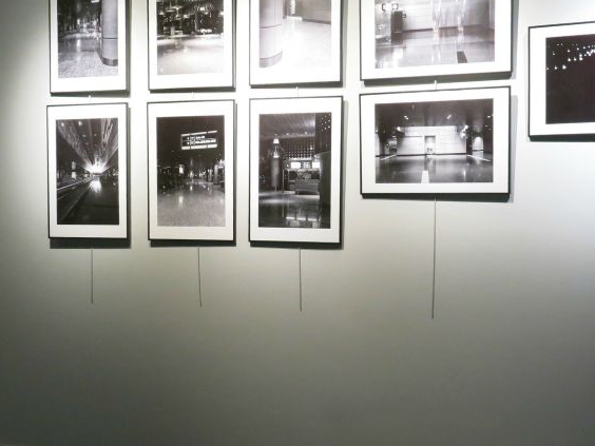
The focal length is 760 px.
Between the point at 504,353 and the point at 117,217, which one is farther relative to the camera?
the point at 117,217

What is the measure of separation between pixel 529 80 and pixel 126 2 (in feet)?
6.39

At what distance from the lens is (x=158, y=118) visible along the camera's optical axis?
147 inches

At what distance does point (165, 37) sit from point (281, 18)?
589mm

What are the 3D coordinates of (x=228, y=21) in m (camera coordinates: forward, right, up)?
(3.63, -0.32, 0.93)

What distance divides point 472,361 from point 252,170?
51.8 inches

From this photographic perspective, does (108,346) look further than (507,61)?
Yes

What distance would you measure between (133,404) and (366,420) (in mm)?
1201

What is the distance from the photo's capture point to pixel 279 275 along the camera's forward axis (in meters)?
3.56

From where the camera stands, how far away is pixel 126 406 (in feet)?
12.5

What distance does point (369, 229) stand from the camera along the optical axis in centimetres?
341

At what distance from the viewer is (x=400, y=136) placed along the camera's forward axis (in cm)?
334

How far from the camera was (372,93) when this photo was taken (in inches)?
134

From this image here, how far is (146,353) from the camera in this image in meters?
3.79

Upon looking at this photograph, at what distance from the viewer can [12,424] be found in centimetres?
402

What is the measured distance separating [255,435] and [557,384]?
4.61 ft

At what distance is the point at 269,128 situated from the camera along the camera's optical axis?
11.7 feet

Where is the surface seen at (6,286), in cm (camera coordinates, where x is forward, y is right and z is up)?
(404, -153, -34)

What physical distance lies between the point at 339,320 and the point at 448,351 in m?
0.51

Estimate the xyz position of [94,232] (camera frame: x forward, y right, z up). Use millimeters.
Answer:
(3847, -1013, -50)

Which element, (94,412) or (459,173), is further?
(94,412)
